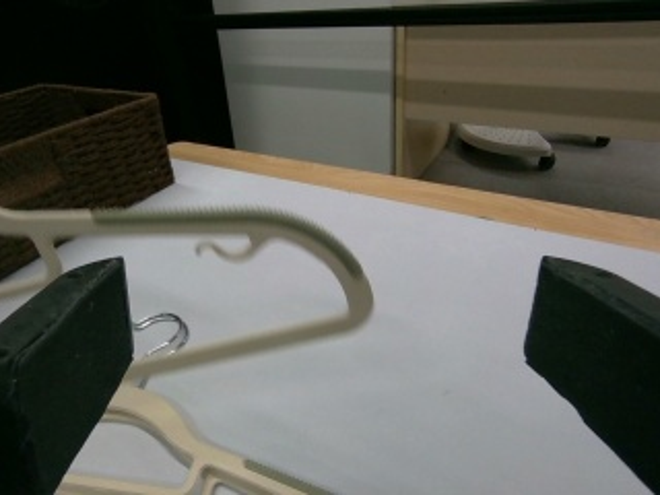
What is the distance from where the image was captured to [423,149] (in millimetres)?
1824

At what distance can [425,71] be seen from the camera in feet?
4.770

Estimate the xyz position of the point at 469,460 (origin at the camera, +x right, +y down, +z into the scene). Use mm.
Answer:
(77, 120, 258)

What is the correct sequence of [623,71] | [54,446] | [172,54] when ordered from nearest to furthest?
[54,446]
[623,71]
[172,54]

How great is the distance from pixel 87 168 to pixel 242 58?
1353 millimetres

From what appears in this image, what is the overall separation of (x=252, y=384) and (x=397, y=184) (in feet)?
1.143

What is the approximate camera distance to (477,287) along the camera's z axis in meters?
0.379

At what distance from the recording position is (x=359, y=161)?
5.563 feet

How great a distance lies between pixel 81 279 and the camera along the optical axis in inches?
3.08

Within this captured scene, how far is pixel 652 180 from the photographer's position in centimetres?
170.5

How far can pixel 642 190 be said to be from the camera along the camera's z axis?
1.657 metres

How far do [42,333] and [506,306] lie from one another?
34.7 cm

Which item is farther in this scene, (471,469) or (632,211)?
(632,211)

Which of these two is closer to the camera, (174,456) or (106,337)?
(106,337)

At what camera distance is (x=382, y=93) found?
4.982 ft

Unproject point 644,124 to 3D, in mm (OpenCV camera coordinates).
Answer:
(823, -323, 1254)

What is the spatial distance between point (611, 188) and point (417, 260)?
5.177ft

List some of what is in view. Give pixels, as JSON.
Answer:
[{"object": "raised hanger", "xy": [192, 221]}]
